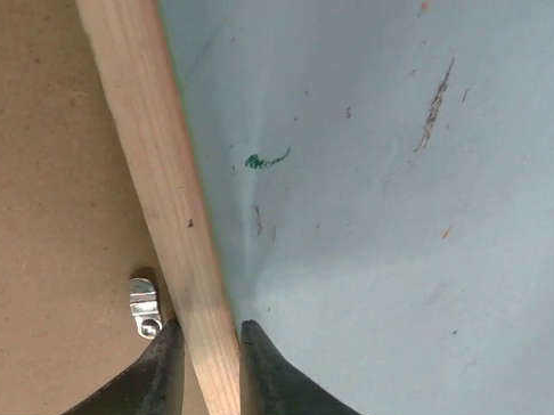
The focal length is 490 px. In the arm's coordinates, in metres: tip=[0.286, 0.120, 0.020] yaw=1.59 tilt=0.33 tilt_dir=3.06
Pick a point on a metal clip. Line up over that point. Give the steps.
Metal clip: pixel (145, 306)
Going straight down, the gripper lands at: (211, 329)
Gap right in the picture ≈ -0.020 m
Gap up in the picture ≈ 0.007 m
Picture right, in the arm's axes = (cos(yaw), sin(yaw)) = (cos(1.59), sin(1.59)) = (-0.019, 1.000)
Picture up, in the arm's axes = (-sin(yaw), cos(yaw)) = (-1.000, -0.019)
Move = gap right × picture right + gap up × picture up = -0.020 × (-0.019, 1.000) + 0.007 × (-1.000, -0.019) = (-0.007, -0.020) m
Target = tip + move = (0.286, 0.120) + (-0.007, -0.020) = (0.279, 0.100) m
Length of the move = √((-0.007)² + (-0.020)²) = 0.021 m
Lined up before moving (within 0.02 m)? 0.021 ≥ 0.02, so no
